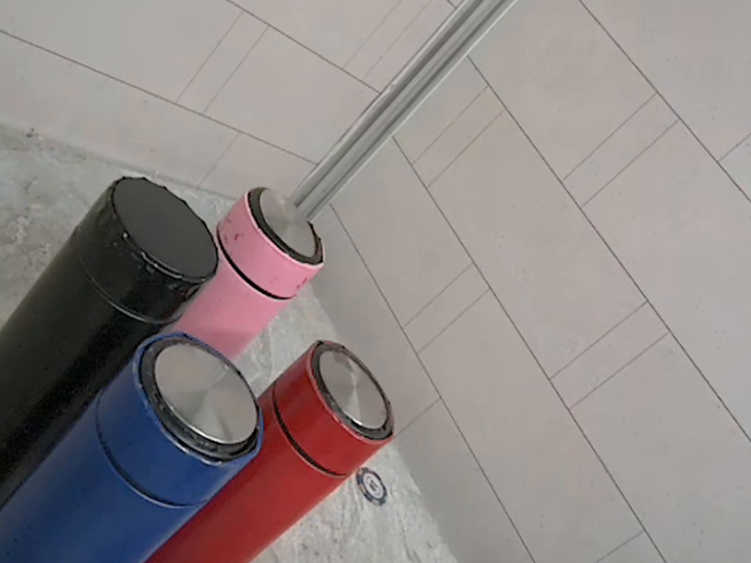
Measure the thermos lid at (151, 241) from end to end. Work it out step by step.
Real size ~ 5.7 cm
Opposite edges: (104, 294), (186, 203)
Apparent size = sqrt((186 - 104)**2 + (294 - 203)**2) = 122 px
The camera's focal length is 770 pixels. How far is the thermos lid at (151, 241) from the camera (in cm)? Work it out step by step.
Depth = focal length * real size / apparent size = 770 * 5.7 / 122 = 36.0 cm
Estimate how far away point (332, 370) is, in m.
0.395
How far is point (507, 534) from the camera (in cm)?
83.6
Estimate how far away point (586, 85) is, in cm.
83.8
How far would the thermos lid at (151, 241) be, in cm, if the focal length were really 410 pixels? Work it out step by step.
Depth = focal length * real size / apparent size = 410 * 5.7 / 122 = 19.2 cm
